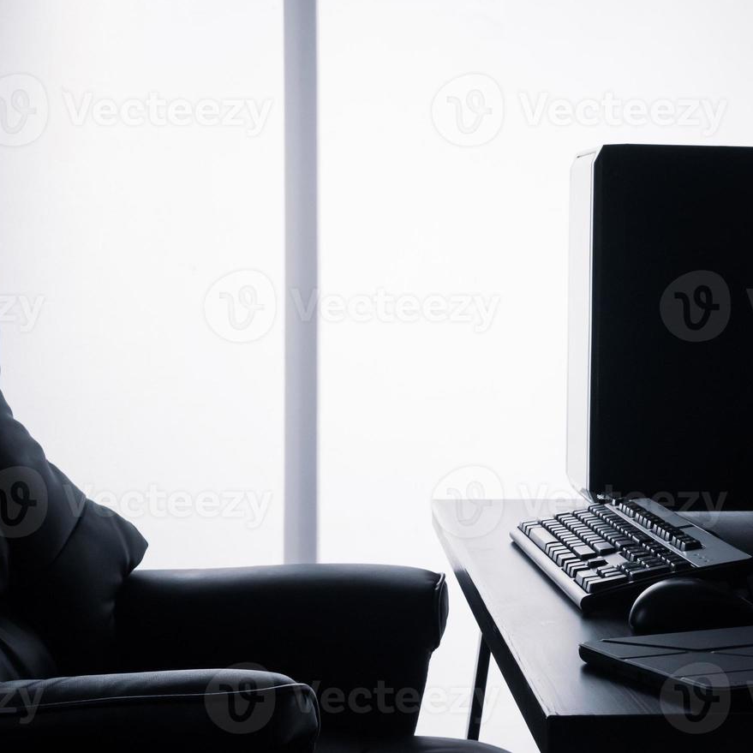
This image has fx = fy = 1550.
What's the spatial distance between the computer mouse at (688, 607) and the keyboard at (623, 549)? Give it in centimetres. Answer in a sentence. Answer: Measured in 3D, the distance from the computer mouse at (688, 607) to the keyboard at (623, 549) is 18 centimeters.
Which sits closer to the camera, the computer tower at (693, 344) or the keyboard at (623, 549), in this frame? Answer in a sentence. Answer: In this photo, of the computer tower at (693, 344) and the keyboard at (623, 549), the one closer to the camera is the keyboard.
